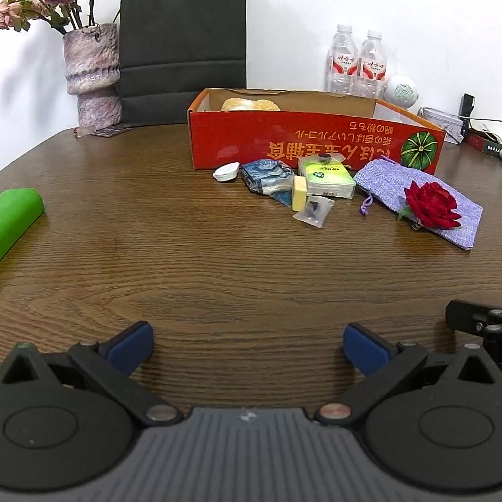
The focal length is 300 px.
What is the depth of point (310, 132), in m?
0.31
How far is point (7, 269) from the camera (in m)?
0.19
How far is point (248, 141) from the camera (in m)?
0.31
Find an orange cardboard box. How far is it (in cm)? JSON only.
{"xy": [311, 122], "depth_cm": 30.0}
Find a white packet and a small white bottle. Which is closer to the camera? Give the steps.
White packet: pixel (316, 208), depth ≈ 25.1 cm
Small white bottle: pixel (342, 56), depth ≈ 49.6 cm
Compare the depths: 25.1 < 49.6
Answer: white packet
